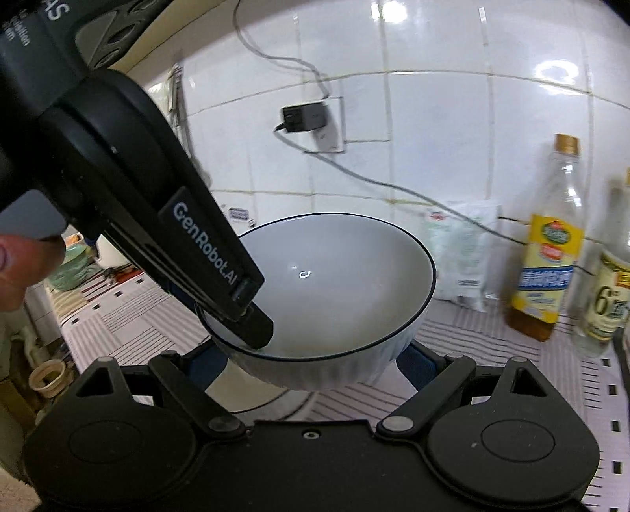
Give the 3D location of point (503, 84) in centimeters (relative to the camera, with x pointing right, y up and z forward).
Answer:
(24.7, 24.3, 25.9)

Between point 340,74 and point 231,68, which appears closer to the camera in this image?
point 340,74

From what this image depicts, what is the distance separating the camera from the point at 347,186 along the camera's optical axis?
18.40 inches

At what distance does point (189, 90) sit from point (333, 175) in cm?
44.0

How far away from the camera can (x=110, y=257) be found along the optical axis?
547 millimetres

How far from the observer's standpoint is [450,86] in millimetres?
304

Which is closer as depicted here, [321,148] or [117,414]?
[117,414]

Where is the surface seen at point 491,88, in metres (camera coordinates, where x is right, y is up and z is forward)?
(0.233, 0.239, 0.272)

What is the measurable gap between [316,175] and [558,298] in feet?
1.382

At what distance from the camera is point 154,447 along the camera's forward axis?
4.4 centimetres

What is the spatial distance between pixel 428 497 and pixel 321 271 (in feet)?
0.475

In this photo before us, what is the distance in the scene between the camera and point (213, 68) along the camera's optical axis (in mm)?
499

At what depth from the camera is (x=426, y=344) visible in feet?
1.087

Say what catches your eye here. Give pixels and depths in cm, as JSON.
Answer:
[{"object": "tiled wall", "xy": [453, 137], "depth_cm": 33.7}]

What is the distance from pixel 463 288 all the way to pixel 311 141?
1.091 ft

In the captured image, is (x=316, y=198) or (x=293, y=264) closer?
(x=293, y=264)

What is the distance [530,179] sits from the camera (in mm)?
296

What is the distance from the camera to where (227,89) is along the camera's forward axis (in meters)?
0.507
